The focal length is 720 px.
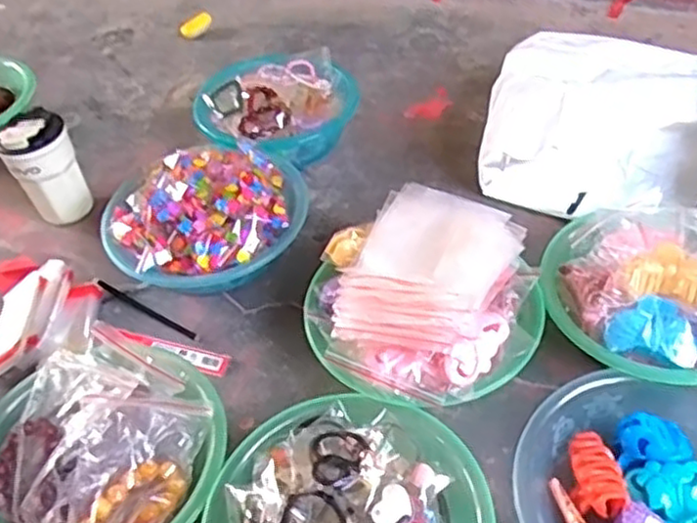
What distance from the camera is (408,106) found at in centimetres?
109.3

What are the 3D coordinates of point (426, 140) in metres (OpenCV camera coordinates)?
(0.114, -0.175, 1.040)

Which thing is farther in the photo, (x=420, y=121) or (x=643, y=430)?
(x=420, y=121)

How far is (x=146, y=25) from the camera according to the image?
4.431 feet

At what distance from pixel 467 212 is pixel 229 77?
445 mm

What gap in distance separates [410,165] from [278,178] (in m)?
0.218

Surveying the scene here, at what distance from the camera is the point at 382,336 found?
2.143ft

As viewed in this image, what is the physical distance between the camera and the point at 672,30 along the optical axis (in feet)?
3.950

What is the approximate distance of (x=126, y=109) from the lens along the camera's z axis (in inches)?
46.00

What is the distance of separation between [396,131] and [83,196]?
1.459 ft

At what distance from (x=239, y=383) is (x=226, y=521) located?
0.653 ft

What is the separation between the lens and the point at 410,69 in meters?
1.157

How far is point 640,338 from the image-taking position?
664 mm

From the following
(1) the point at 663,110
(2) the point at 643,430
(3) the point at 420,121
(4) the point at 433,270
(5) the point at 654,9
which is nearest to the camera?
(2) the point at 643,430

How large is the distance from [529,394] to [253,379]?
294 millimetres

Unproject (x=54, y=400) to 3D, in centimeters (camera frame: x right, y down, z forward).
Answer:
(-28.4, 13.5, 70.0)

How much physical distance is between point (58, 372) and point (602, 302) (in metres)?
0.539

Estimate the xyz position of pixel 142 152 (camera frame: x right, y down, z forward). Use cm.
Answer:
(-30.7, -16.2, 108.7)

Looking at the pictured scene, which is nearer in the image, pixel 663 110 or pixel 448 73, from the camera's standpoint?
pixel 663 110

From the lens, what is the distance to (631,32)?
1247mm

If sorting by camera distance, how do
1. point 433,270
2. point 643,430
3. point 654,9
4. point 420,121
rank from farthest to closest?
point 654,9 > point 420,121 > point 433,270 > point 643,430

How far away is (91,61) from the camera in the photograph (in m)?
1.266
